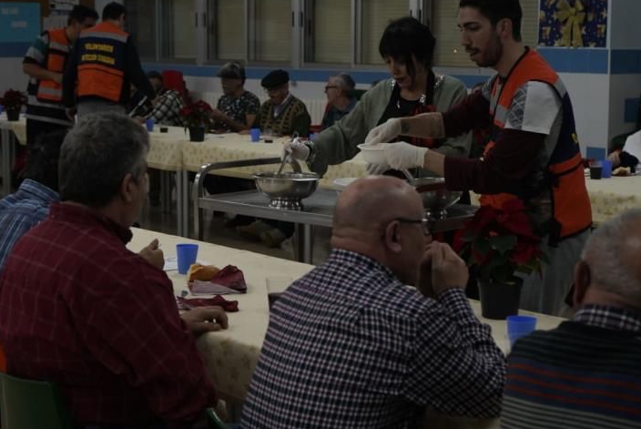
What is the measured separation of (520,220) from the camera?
8.86 ft

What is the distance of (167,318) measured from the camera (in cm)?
232

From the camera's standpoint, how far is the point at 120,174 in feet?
8.16

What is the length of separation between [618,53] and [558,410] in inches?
258

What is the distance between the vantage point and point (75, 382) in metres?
2.36

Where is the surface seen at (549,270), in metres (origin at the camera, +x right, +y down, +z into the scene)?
(0.65, 0.16, 3.12)

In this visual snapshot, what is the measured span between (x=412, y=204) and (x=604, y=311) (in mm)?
486

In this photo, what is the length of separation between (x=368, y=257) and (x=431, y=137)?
69.4 inches

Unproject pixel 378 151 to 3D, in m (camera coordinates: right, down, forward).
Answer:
(0.20, -0.21, 3.72)

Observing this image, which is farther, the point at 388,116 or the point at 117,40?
the point at 117,40

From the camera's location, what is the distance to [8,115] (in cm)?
909

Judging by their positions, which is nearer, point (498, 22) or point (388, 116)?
point (498, 22)

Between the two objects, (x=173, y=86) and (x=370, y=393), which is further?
(x=173, y=86)

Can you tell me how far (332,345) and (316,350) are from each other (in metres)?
0.04

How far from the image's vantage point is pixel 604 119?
7891 millimetres

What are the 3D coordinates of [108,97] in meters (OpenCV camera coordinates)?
(-1.47, -0.82, 7.62)

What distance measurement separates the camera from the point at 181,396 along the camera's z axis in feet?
7.71

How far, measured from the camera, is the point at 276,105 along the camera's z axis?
8.38 metres

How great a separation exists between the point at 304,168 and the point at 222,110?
2649 mm

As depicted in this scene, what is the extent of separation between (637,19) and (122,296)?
6493 mm

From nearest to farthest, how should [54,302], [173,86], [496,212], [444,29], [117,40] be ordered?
1. [54,302]
2. [496,212]
3. [117,40]
4. [444,29]
5. [173,86]

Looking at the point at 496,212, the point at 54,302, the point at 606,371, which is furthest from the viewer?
the point at 496,212

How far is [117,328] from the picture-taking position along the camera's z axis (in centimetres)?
226
